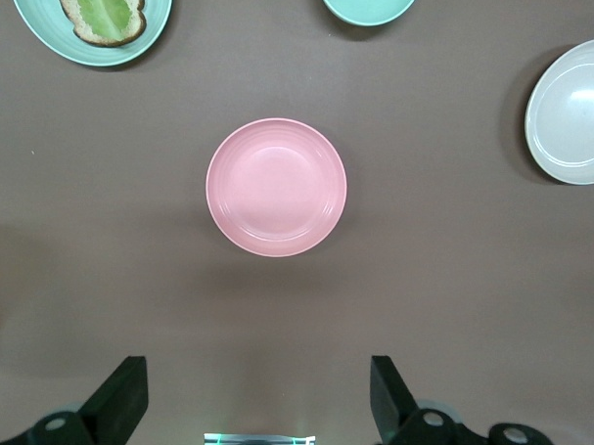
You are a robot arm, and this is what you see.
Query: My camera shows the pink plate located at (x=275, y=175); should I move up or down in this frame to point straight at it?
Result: up
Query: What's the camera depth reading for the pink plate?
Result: about 0.551 metres
